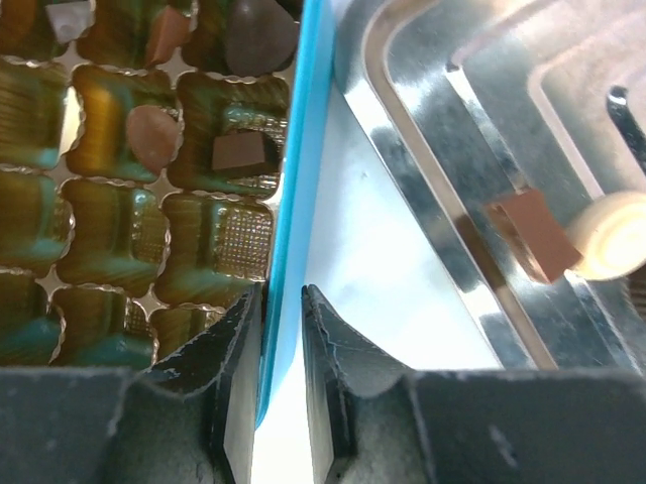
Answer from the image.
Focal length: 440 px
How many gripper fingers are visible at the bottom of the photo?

Two

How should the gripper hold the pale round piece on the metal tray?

Gently, by its sides

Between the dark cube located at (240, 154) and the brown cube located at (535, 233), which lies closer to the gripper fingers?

It's the dark cube.

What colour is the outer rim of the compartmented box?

Light blue

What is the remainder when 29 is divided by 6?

The remainder when 29 is divided by 6 is 5.

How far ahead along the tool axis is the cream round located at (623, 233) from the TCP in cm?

It's 2.2 centimeters.

